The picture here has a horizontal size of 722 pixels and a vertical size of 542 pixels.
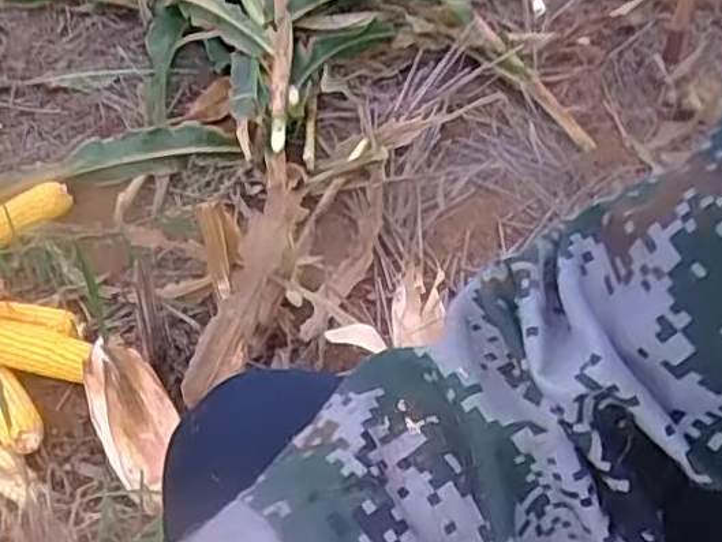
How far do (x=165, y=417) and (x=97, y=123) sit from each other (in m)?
0.739

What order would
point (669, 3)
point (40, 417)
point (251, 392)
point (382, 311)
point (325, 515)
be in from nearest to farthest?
point (325, 515), point (251, 392), point (40, 417), point (382, 311), point (669, 3)

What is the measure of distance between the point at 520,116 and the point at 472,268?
12.56 inches

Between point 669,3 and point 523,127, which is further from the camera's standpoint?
point 669,3

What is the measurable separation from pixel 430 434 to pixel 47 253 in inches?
36.48

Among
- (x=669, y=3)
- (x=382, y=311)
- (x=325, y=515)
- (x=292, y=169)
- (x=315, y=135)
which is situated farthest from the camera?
(x=669, y=3)

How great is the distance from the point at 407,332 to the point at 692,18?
0.977 metres

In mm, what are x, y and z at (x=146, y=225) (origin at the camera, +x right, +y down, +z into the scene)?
(-319, -67, 1171)

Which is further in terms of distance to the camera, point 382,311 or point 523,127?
point 523,127

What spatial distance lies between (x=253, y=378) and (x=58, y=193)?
862 millimetres

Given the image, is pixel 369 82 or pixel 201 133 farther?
pixel 369 82

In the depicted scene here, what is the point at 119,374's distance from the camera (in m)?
0.812

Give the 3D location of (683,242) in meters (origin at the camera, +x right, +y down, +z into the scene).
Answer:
(0.112, -0.010, 0.292)

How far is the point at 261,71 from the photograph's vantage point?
131.6 cm

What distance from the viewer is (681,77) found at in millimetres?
1429

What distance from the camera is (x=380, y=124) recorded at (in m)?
1.285

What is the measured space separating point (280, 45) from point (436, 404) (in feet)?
3.650

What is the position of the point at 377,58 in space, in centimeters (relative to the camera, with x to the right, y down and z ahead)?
(2.6, -37.0, 141.4)

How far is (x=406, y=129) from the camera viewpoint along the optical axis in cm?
125.6

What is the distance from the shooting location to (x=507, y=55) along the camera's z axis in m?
1.370

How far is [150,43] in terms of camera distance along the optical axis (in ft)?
4.747

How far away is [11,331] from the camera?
969mm

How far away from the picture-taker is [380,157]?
1150 millimetres
